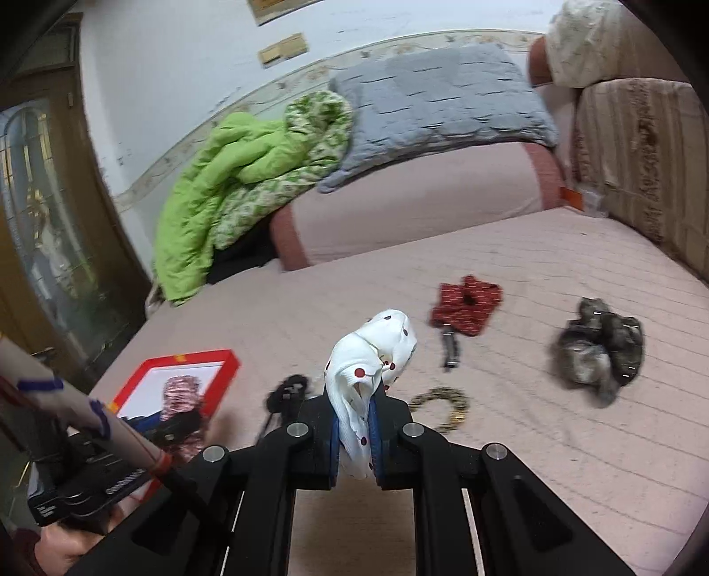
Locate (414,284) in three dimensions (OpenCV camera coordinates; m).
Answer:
(0.105, -0.036, 0.435)

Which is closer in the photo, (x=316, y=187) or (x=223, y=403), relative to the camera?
(x=223, y=403)

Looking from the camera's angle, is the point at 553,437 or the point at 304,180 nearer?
the point at 553,437

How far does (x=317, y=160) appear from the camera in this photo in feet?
2.016

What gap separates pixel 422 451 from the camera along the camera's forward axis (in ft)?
0.211

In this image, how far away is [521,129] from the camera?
47.8cm

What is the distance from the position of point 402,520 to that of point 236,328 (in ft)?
1.495

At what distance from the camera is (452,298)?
12.51 inches

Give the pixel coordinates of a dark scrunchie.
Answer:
(598, 350)

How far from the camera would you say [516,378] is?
0.223m

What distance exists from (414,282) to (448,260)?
0.285ft

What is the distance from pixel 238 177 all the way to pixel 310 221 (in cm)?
29.5

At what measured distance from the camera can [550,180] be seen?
0.491 meters

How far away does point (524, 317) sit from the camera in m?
0.282

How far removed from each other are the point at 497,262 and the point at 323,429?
1.394 feet

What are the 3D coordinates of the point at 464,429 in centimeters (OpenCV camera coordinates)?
(9.9, 10.6, 20.3)

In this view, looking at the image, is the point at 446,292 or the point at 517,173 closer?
the point at 446,292

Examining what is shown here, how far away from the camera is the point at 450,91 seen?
19.81 inches
